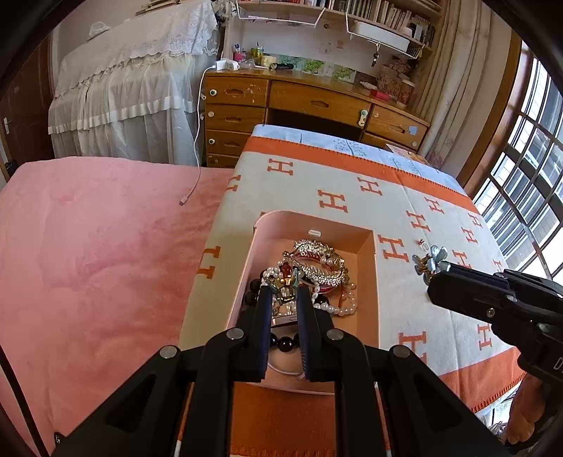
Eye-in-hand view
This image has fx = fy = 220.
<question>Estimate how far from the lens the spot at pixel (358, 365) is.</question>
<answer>Along the camera's viewing axis, the spot at pixel (358, 365) is 6 cm out.</answer>
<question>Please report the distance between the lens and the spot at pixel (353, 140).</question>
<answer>The distance from the camera to the spot at pixel (353, 140) is 101 cm.</answer>
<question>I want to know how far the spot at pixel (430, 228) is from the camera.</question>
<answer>Measured from the camera, the spot at pixel (430, 228) is 34 cm away.</answer>
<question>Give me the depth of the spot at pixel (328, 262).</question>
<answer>Along the camera's viewing axis, the spot at pixel (328, 262) is 24 cm out.</answer>
